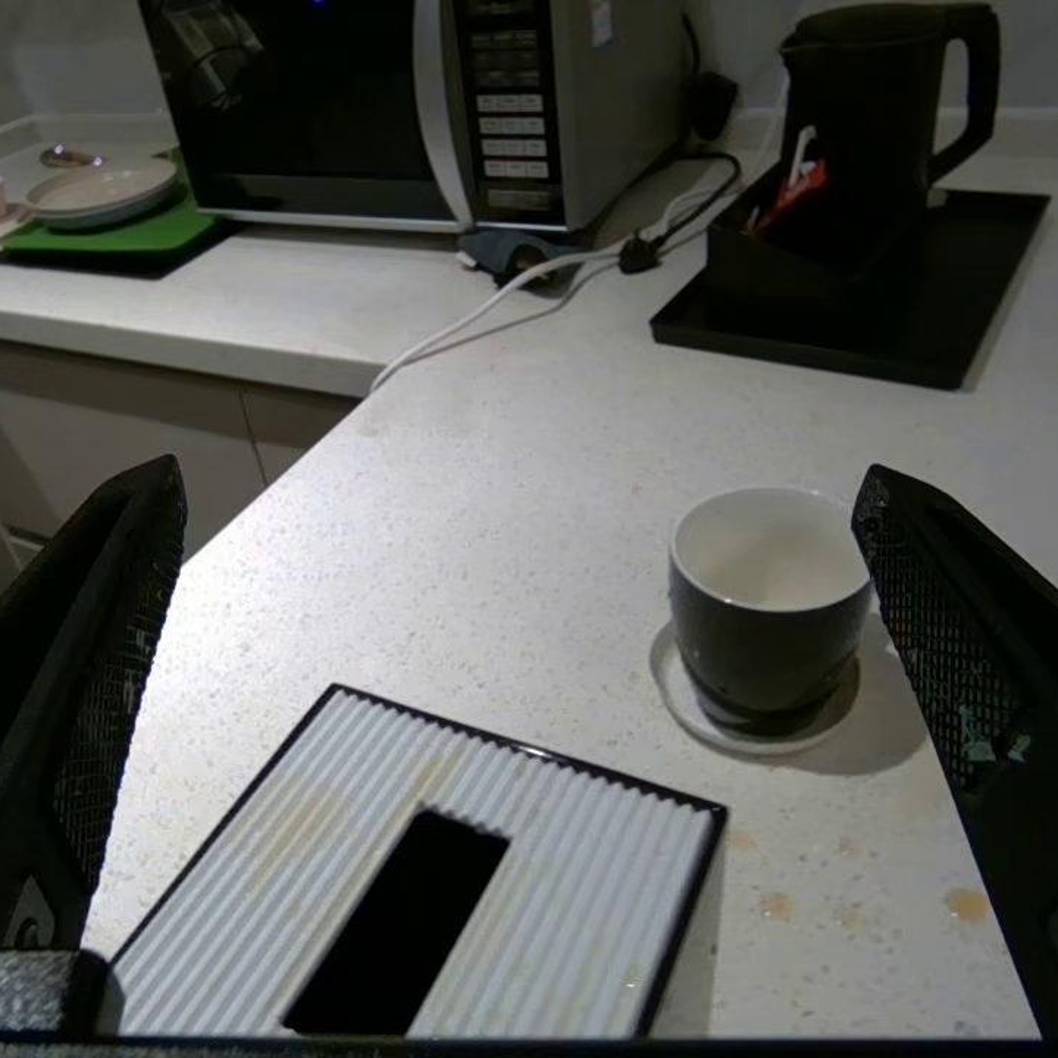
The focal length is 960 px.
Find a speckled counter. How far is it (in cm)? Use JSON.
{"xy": [529, 485], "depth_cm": 66.1}
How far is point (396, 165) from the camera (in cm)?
97.1
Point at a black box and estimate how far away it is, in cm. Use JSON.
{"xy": [457, 895], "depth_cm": 25.6}
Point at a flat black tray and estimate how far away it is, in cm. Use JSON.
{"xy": [957, 293], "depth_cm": 77.9}
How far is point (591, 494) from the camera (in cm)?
64.2
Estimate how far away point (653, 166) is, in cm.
111.1
